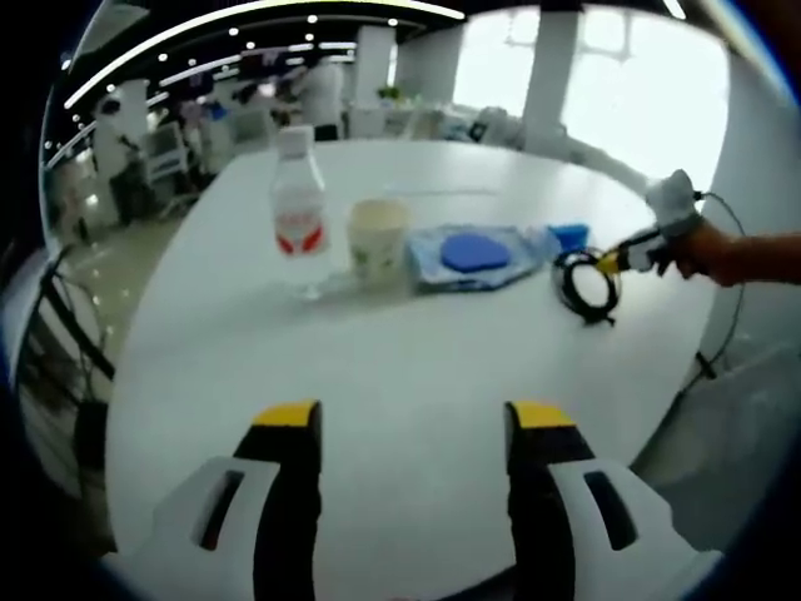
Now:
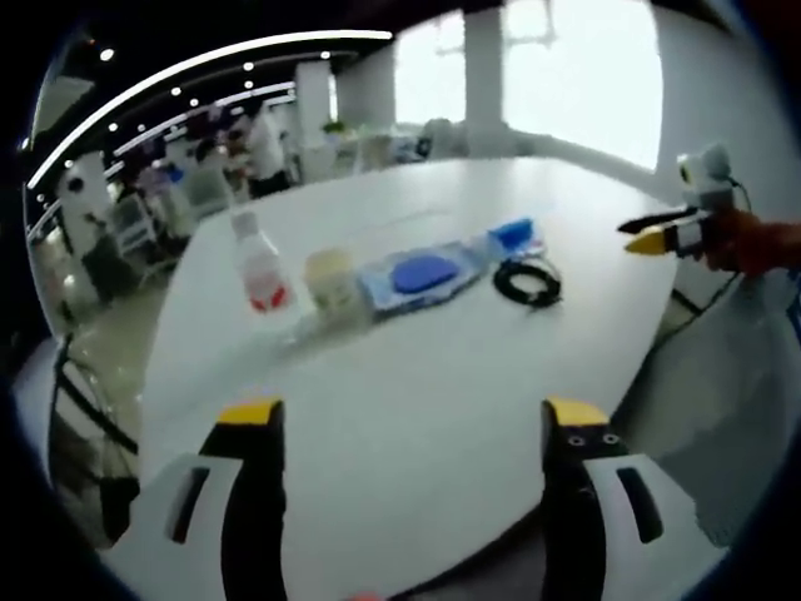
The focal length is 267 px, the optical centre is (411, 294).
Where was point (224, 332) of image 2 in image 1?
[239, 272]
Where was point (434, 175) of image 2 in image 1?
[493, 158]
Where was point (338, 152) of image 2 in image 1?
[387, 119]
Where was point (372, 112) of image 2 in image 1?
[429, 87]
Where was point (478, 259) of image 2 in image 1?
[534, 253]
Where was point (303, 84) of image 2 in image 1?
[364, 47]
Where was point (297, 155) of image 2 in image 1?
[346, 114]
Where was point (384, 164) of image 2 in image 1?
[435, 139]
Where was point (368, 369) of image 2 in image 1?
[403, 348]
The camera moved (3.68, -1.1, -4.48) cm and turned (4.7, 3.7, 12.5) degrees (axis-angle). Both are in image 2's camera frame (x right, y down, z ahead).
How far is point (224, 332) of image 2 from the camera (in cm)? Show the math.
In image 1: (239, 272)
Lens distortion: too large to triangulate
Depth ~ 32.2 cm
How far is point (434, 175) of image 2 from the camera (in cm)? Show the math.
In image 1: (493, 158)
Lens distortion: too large to triangulate
Depth ~ 98.6 cm
